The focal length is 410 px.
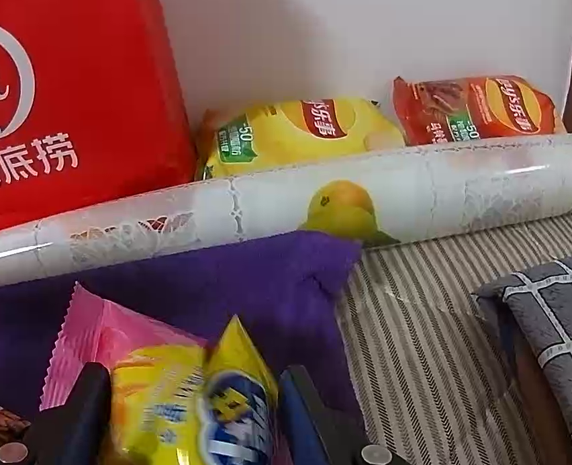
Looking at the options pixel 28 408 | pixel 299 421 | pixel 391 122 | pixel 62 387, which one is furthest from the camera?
pixel 391 122

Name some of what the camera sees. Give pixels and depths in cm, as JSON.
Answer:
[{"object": "patterned roll", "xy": [253, 207], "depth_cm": 23.4}, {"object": "red paper bag", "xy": [13, 66], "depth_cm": 18.9}]

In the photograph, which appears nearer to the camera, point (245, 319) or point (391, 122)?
point (245, 319)

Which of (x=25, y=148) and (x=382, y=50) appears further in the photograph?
(x=382, y=50)

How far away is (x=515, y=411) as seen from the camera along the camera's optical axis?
0.185 m

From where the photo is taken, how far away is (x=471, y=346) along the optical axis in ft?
0.724

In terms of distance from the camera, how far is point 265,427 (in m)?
0.099

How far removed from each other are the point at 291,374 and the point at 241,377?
14 millimetres

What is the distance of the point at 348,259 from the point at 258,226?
0.181 feet

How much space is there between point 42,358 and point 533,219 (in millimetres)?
366

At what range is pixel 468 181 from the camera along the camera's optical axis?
25.4cm

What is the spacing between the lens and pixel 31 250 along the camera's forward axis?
21.6 centimetres

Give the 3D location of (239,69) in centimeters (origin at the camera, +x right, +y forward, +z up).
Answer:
(-3.6, 34.5, 14.4)

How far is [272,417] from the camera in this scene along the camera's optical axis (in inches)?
4.23

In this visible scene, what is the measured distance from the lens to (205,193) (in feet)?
0.772

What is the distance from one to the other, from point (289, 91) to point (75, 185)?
0.211m

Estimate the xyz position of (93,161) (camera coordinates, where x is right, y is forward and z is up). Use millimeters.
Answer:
(-122, 244, 48)

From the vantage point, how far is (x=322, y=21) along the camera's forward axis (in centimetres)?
33.2
